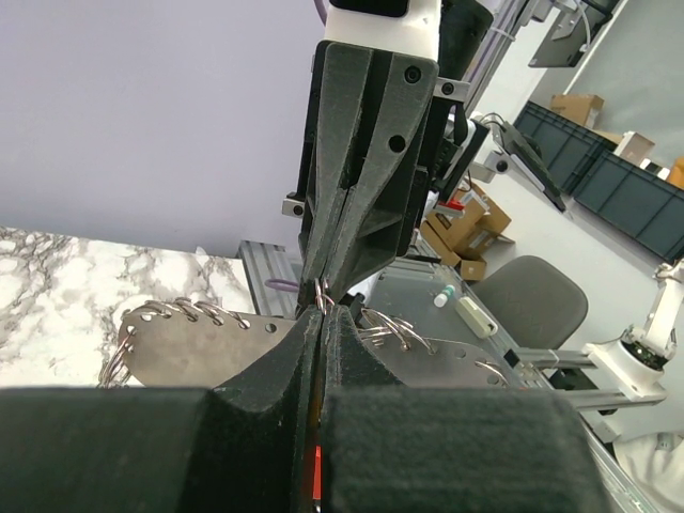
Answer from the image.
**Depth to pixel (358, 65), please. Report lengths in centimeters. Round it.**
19 cm

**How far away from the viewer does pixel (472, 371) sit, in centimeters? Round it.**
17 cm

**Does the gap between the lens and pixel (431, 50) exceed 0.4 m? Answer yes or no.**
no

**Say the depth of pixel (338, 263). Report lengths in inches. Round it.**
7 in

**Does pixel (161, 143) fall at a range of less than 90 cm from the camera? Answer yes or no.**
yes

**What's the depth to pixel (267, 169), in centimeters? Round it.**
74 cm

